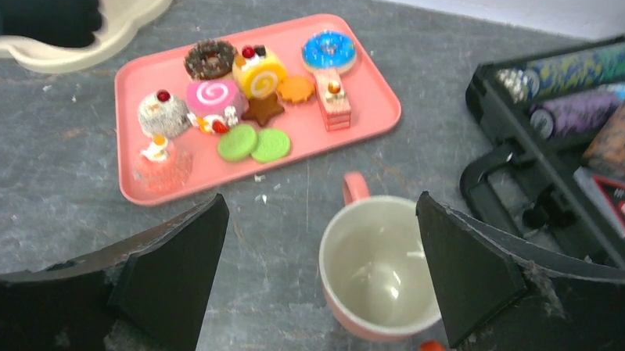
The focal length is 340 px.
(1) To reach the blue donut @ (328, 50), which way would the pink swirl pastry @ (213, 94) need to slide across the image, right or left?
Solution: right
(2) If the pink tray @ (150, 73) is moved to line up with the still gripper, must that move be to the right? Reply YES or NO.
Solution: YES
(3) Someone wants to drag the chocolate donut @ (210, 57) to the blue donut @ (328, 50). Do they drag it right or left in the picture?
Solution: right
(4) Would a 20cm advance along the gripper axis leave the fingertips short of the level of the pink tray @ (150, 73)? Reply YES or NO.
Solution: YES
